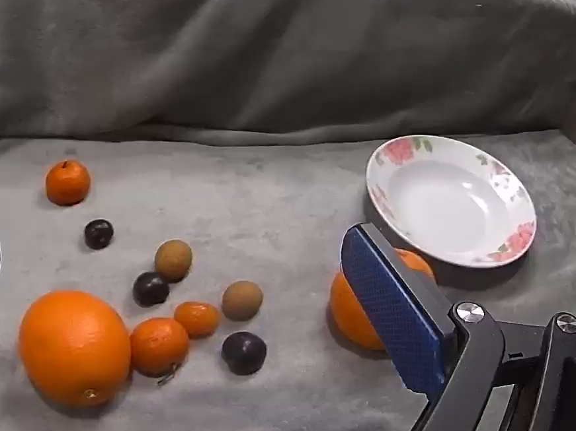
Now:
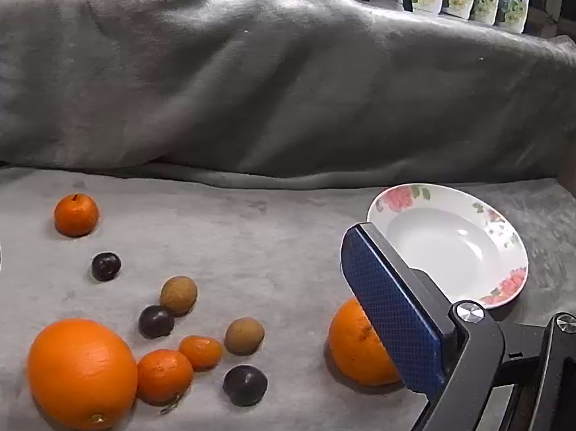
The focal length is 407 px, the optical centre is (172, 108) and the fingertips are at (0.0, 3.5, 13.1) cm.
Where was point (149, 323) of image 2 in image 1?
[144, 290]
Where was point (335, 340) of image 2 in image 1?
[337, 303]
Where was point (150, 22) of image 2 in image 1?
out of view
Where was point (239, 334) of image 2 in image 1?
[236, 299]
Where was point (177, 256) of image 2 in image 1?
[172, 219]
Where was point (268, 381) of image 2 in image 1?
[267, 347]
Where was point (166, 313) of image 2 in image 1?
[161, 279]
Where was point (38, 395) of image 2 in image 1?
[30, 370]
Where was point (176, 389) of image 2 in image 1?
[172, 358]
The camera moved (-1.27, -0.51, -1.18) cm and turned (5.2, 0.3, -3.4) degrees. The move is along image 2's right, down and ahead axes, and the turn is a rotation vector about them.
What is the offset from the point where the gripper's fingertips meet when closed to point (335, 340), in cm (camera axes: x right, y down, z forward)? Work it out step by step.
In image 1: (337, 303)
Lens distortion: too large to triangulate
Estimated depth ≈ 22.3 cm
Right of the camera ≈ 10.9 cm
Down from the camera ≈ 15.4 cm
From the fingertips = (right, down, depth) - fingertips = (10.9, 15.4, 22.3) - (0.0, 3.5, 13.1) = (10.9, 11.9, 9.2) cm
Between the fingers? no
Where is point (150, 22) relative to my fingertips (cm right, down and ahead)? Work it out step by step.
In image 1: out of view, so can't triangulate
Estimated depth ≈ 37.1 cm
Right of the camera ≈ -2.0 cm
Down from the camera ≈ -8.0 cm
From the fingertips = (right, down, depth) - fingertips = (-2.0, -8.0, 37.1) - (0.0, 3.5, 13.1) = (-2.0, -11.5, 24.0) cm
Between the fingers? no
